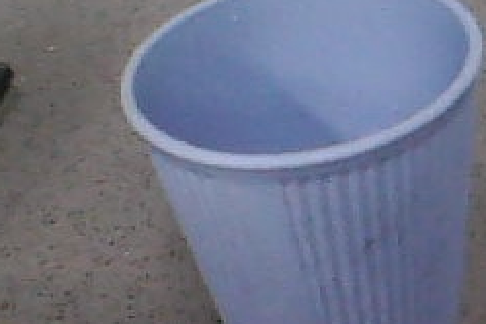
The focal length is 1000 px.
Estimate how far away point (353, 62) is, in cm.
26.4
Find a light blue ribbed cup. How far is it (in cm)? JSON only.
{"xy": [304, 103], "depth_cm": 27.1}
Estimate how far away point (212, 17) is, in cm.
25.4
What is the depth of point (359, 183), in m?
0.200
